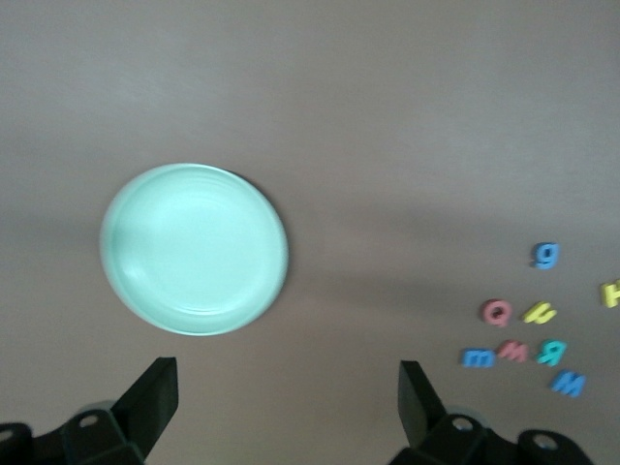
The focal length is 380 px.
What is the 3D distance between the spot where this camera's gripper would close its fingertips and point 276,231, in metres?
0.27

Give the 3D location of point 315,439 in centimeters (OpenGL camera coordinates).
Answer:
(0.3, -28.0, -51.5)

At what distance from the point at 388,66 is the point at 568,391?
1.627 ft

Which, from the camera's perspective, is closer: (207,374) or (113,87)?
(113,87)

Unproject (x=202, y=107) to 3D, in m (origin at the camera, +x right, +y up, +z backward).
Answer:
(-0.120, 0.141, -0.408)

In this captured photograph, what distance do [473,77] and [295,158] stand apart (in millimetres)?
218

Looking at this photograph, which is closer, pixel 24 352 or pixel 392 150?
pixel 392 150

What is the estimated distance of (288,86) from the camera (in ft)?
1.34

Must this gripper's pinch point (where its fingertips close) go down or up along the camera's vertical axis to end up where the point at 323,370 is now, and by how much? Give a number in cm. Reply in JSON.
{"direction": "down", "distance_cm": 11.3}

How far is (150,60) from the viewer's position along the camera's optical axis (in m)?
0.39

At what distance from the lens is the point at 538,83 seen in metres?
0.42

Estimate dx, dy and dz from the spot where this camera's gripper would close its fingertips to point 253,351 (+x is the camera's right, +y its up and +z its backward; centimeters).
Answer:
(-6.6, -8.4, -31.4)

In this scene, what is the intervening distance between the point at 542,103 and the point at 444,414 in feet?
1.43

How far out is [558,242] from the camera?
467 mm

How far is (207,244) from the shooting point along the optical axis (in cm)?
43.9

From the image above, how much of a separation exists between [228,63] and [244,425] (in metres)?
0.45

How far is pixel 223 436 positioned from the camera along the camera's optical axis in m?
0.51

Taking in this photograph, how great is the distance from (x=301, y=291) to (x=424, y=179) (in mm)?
199

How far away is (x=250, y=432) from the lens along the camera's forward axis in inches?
19.96

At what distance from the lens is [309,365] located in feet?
1.60

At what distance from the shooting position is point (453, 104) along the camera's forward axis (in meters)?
0.42

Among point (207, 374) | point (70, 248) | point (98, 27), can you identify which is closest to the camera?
point (98, 27)

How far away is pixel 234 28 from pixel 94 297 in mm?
350

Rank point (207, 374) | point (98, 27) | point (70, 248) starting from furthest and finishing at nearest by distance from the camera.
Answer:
1. point (207, 374)
2. point (70, 248)
3. point (98, 27)

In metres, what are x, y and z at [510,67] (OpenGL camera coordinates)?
(0.220, 0.189, -0.416)

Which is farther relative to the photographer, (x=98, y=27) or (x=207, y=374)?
(x=207, y=374)

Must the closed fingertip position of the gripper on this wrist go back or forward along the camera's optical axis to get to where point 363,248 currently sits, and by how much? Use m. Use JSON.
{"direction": "forward", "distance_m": 0.291}
